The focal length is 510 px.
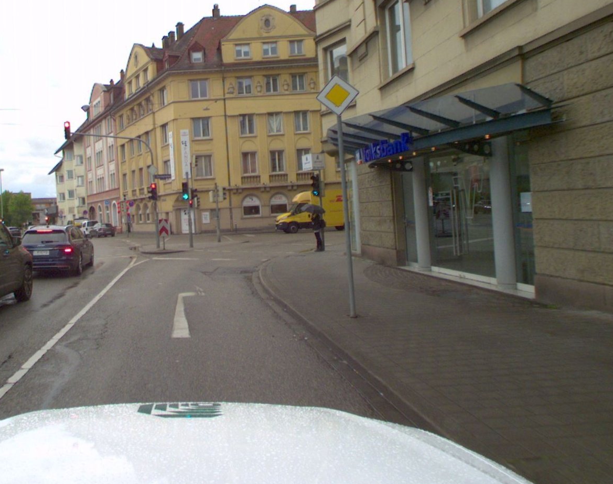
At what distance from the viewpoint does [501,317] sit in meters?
7.11

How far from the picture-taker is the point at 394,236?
43.4ft

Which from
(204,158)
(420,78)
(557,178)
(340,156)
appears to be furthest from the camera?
(204,158)

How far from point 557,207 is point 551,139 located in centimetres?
92

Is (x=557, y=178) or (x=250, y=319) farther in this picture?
(x=557, y=178)

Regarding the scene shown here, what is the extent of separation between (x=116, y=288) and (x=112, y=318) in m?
3.23

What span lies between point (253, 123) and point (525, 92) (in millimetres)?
37220

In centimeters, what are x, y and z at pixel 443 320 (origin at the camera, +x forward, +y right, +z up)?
(701, 156, -93)

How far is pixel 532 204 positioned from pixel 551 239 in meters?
0.60

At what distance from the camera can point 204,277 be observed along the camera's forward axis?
11.9 m

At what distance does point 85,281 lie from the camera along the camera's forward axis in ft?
37.5

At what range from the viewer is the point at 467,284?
9937 millimetres

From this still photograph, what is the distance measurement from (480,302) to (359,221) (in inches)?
300

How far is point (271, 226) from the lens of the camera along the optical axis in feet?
143

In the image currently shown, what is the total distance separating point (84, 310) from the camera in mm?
7683

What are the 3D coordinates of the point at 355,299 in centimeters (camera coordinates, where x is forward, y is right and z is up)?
(850, 65, -88)

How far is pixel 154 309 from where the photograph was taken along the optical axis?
7.95 meters

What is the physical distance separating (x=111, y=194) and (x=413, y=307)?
55.1 m

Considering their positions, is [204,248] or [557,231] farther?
[204,248]

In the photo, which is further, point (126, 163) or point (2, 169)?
point (2, 169)

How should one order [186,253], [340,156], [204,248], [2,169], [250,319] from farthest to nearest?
[2,169]
[204,248]
[186,253]
[340,156]
[250,319]

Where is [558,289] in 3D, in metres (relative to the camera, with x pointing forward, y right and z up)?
(8.14, 3.24, -0.61)

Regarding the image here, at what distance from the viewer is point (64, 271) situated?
12179 mm
